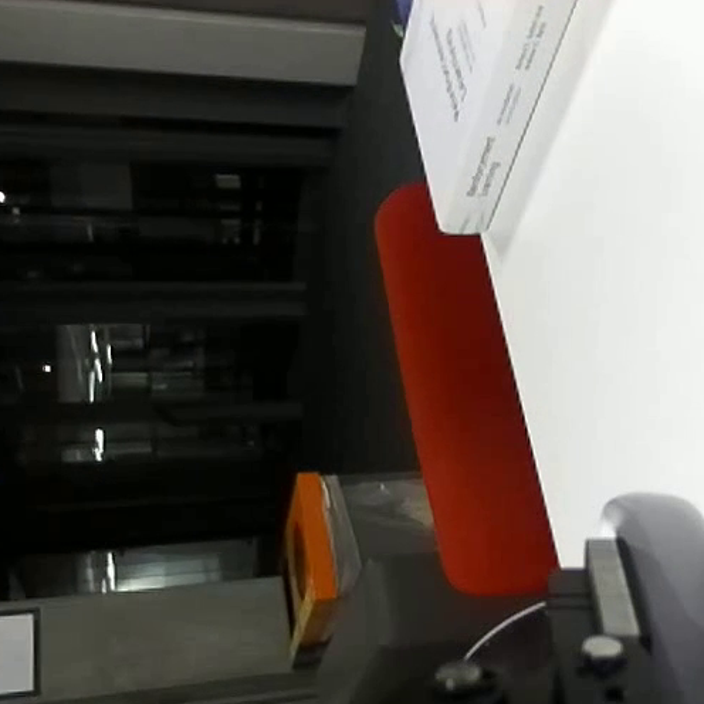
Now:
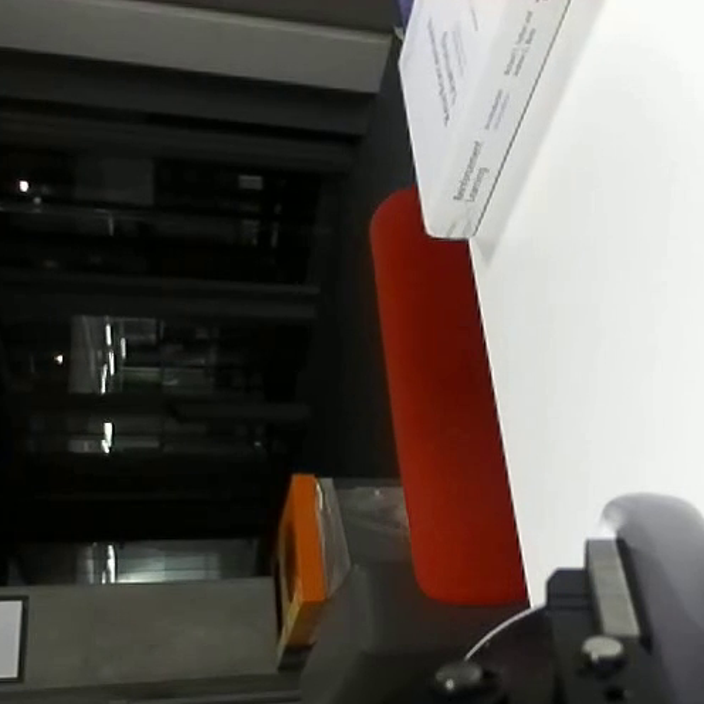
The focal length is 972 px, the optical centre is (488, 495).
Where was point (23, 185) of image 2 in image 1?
[0, 196]
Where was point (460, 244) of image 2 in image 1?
[473, 239]
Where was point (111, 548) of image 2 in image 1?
[110, 556]
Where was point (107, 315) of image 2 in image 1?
[92, 323]
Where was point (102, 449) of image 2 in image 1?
[95, 457]
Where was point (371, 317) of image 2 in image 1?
[361, 311]
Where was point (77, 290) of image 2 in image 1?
[62, 299]
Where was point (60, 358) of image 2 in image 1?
[47, 368]
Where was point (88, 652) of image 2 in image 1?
[102, 661]
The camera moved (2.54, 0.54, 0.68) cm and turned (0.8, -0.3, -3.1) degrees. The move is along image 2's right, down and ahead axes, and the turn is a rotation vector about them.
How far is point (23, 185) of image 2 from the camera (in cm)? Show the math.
Same point in image 1: (0, 196)
Lens distortion: small
Corrected for the turn = (0, 196) rotated by (-0.8, 0.3, 3.1) degrees = (25, 186)
Shift in x = 25 − 23 = 2 px, too small to triangulate
Depth ≈ 478.9 cm
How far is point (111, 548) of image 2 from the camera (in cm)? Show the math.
Same point in image 1: (110, 556)
Lens distortion: small
Corrected for the turn = (110, 556) rotated by (-0.8, 0.3, 3.1) degrees = (112, 549)
Shift in x = 112 − 111 = 1 px, too small to triangulate
Depth ≈ 611.7 cm
